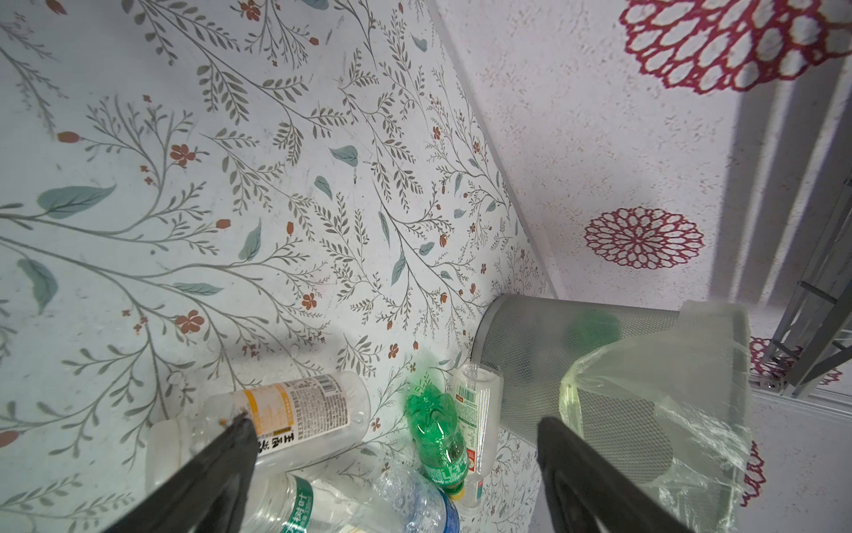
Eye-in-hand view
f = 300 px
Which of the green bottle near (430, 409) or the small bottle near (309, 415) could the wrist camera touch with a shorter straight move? the small bottle
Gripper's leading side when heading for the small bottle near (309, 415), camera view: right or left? left
